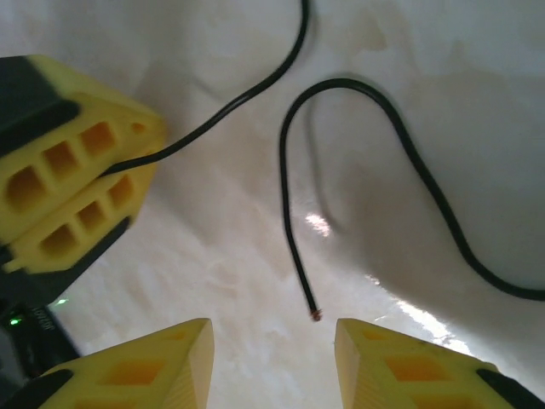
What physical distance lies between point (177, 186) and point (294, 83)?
0.07 meters

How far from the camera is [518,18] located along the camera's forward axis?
75 mm

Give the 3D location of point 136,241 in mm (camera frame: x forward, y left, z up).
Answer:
(172, 70, -17)

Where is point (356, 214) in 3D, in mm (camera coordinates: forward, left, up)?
(106, -26, -2)

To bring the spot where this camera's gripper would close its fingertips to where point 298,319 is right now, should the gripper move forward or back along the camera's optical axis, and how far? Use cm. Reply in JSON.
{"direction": "forward", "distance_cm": 3.4}

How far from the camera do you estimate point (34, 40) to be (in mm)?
181

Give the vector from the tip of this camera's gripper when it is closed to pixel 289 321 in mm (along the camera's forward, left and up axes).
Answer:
(37, -6, -9)

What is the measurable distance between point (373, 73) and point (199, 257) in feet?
0.33

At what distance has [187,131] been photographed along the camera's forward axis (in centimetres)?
13.6

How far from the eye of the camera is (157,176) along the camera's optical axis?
152mm

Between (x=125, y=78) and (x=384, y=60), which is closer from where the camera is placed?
(x=384, y=60)

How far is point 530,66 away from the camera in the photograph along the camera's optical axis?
75mm

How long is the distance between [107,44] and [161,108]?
0.142 ft

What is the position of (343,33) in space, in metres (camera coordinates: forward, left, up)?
(0.095, -0.020, 0.050)

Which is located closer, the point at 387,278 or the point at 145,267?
the point at 387,278

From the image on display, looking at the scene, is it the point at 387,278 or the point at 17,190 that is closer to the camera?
the point at 17,190

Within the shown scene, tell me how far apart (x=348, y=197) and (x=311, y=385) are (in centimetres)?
7.8

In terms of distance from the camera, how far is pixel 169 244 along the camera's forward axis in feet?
0.52

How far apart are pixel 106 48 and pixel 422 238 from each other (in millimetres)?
155

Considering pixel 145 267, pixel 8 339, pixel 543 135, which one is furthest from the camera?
pixel 8 339

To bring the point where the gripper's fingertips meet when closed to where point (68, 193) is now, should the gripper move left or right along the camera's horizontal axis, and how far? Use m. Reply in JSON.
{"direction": "left", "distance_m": 0.056}

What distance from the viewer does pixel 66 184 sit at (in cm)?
8.9

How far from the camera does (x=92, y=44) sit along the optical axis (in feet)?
0.51

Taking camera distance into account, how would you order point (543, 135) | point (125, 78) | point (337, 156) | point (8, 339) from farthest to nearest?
point (8, 339)
point (125, 78)
point (337, 156)
point (543, 135)

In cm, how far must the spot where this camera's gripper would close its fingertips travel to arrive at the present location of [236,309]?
5.4

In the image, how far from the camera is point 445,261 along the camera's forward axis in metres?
0.09

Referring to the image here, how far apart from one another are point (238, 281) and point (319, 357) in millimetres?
43
